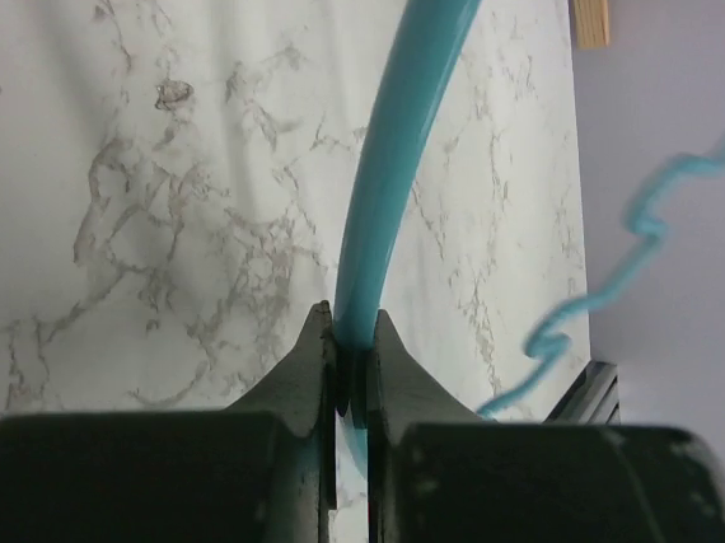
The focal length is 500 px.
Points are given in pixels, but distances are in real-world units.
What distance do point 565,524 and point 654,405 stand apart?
560mm

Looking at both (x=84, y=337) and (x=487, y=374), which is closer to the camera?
(x=84, y=337)

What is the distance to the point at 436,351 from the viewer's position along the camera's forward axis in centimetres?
24.8

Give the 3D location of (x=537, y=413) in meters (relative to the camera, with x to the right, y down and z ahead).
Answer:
(0.123, 0.100, 0.351)

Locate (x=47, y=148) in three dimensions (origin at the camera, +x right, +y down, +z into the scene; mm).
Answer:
(-74, -29, 115)

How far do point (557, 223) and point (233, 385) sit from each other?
0.295 m

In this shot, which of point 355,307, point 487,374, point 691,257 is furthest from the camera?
point 691,257

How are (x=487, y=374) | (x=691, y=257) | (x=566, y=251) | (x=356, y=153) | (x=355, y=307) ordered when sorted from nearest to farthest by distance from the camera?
(x=355, y=307) → (x=356, y=153) → (x=487, y=374) → (x=566, y=251) → (x=691, y=257)

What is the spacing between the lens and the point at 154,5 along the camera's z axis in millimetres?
133

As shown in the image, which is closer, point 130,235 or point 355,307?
point 355,307

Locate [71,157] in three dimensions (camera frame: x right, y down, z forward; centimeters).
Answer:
(-7.1, -2.8, 11.9)

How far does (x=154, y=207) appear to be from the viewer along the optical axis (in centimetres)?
13.6

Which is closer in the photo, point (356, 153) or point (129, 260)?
point (129, 260)

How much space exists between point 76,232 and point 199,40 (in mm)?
67

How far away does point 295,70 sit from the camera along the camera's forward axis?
17.3 cm

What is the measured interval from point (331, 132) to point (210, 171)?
56mm

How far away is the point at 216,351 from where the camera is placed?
152mm

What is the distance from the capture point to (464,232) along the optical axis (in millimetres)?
266

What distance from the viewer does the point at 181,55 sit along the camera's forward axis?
140 mm

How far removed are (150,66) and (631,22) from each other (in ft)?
1.401

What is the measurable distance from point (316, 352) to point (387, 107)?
54mm

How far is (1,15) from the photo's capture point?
108 millimetres

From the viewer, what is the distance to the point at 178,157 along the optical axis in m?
0.140
